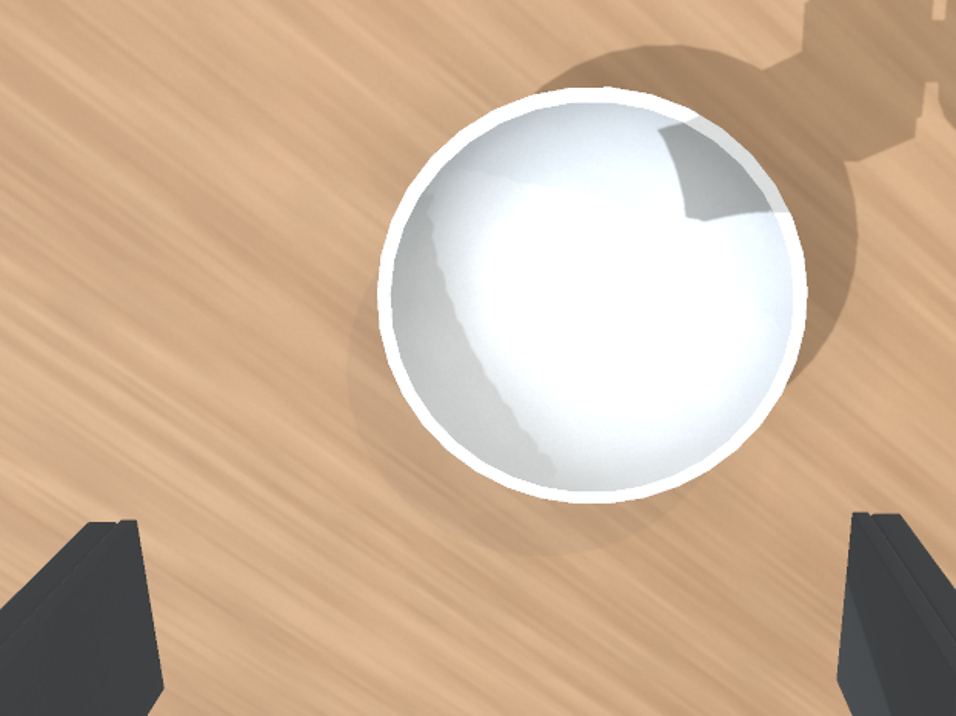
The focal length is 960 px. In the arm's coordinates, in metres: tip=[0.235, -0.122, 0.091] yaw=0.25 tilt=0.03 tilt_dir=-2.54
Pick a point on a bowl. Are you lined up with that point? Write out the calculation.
Bowl: at (591, 294)
Where the gripper would land: (543, 315)
Gap right in the image ≈ 0.013 m
Gap up in the image ≈ 0.006 m
Image right, in the arm's axes = (cos(yaw), sin(yaw)) = (cos(0.25), sin(0.25)) = (0.969, 0.247)
Image up, in the arm's axes = (-sin(yaw), cos(yaw)) = (-0.247, 0.969)
Move = gap right · image right + gap up · image up = 0.013 · (0.969, 0.247) + 0.006 · (-0.247, 0.969) = (0.011, 0.009) m
Goal = tip + move = (0.235, -0.122) + (0.011, 0.009) = (0.246, -0.113) m
Length of the move = √(0.011² + 0.009²) = 0.014 m
Lined up (within 0.02 m)? 0.014 < 0.02, so yes
